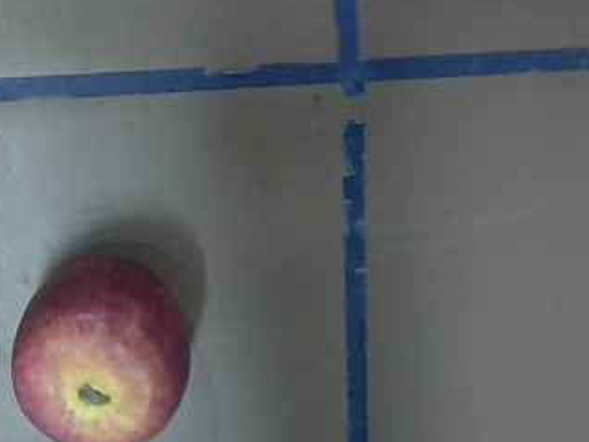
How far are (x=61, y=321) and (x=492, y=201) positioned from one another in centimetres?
20.0

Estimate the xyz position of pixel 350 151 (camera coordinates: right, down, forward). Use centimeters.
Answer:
(2.4, -3.0, 38.3)

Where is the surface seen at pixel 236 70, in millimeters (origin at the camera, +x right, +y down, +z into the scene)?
(-25, -64, 367)

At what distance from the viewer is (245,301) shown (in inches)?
15.47

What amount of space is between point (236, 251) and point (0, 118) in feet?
0.388

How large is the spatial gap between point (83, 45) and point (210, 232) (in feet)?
0.322

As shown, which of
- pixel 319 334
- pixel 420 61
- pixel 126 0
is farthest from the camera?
pixel 319 334

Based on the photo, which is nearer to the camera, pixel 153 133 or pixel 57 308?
pixel 57 308

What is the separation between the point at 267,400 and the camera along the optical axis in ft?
1.334

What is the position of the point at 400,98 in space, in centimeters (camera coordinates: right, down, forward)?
(4.6, -5.3, 38.1)

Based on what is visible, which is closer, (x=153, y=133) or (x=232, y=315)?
(x=153, y=133)

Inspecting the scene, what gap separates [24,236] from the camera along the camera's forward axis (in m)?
0.371

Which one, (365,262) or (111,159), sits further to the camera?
(365,262)

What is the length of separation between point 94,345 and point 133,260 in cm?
6.4

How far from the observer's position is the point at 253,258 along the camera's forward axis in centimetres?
38.9

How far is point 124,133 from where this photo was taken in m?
0.366

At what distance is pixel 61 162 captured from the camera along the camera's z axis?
36.5 centimetres

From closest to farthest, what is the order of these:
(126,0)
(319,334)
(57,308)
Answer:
(57,308) → (126,0) → (319,334)

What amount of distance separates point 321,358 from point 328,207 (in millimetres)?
73

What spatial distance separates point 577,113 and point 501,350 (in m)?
0.115

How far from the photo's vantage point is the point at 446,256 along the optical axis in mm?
402

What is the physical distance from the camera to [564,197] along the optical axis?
40.3 centimetres

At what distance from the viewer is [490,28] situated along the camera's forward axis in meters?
0.379
